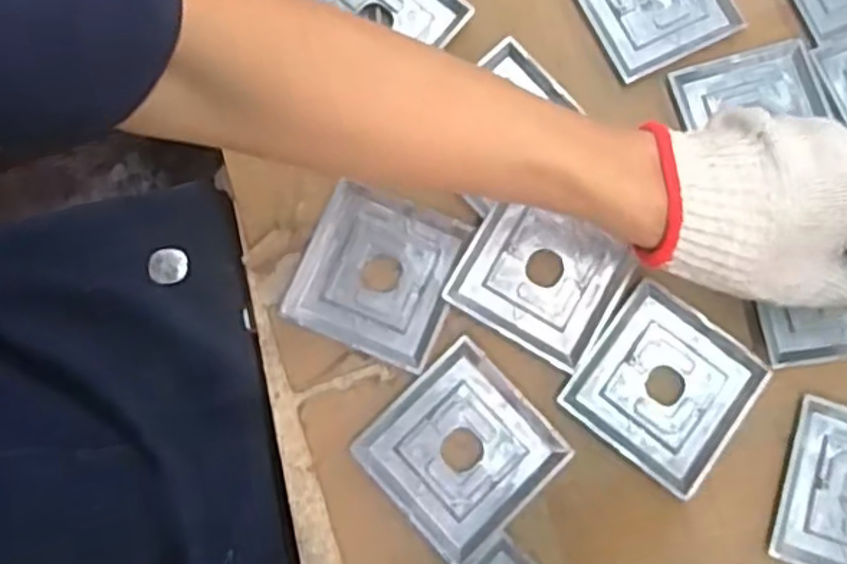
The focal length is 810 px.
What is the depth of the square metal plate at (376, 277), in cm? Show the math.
Endpoints: (404, 201), (345, 347)
True size ≈ 9.2 cm
Size in pixels = √((404 − 345)² + (347 − 201)²) = 157 px
Distance = focal length × true size / size in pixels = 810 × 9.2 / 157 = 47.5 cm
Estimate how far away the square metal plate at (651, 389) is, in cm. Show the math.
Endpoints: (597, 340), (732, 439)
True size ≈ 9.6 cm
Size in pixels = √((732 − 597)² + (439 − 340)²) = 167 px
Distance = focal length × true size / size in pixels = 810 × 9.6 / 167 = 46.6 cm
